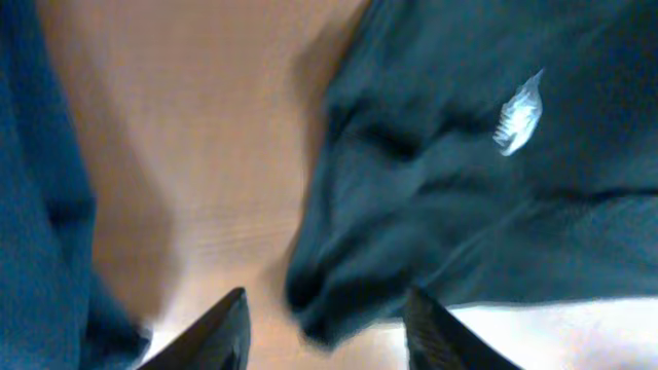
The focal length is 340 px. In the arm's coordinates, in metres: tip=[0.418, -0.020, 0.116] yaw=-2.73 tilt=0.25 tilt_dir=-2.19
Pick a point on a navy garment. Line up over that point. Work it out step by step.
Navy garment: pixel (67, 330)
Where the gripper would land: (286, 175)
Offset right in the image ~ -0.112 m
Offset up in the image ~ -0.057 m
Image right, in the arm's axes = (cos(yaw), sin(yaw)) = (cos(-2.73), sin(-2.73)) = (-0.916, -0.400)
Image up, in the arm's axes = (-sin(yaw), cos(yaw)) = (0.400, -0.916)
Move = offset right * image right + offset up * image up = -0.112 * (-0.916, -0.400) + (-0.057) * (0.400, -0.916) = (0.080, 0.097) m
Goal = tip + move = (0.418, -0.020) + (0.080, 0.097) = (0.498, 0.077) m
Length of the move = sqrt(0.080**2 + 0.097**2) = 0.126 m
Lined up before moving (within 0.02 m)? 0.126 >= 0.02, so no
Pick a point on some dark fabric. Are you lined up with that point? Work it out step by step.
Dark fabric: pixel (524, 227)
Where the gripper would land: (286, 175)
Offset right in the image ~ 0.190 m
Offset up in the image ~ -0.055 m
Image right, in the arm's axes = (cos(yaw), sin(yaw)) = (cos(-2.73), sin(-2.73)) = (-0.916, -0.400)
Image up, in the arm's axes = (-sin(yaw), cos(yaw)) = (0.400, -0.916)
Move = offset right * image right + offset up * image up = 0.190 * (-0.916, -0.400) + (-0.055) * (0.400, -0.916) = (-0.196, -0.026) m
Goal = tip + move = (0.418, -0.020) + (-0.196, -0.026) = (0.222, -0.046) m
Length of the move = sqrt((-0.196)**2 + (-0.026)**2) = 0.198 m
Lined up (within 0.02 m)? 0.198 >= 0.02, so no
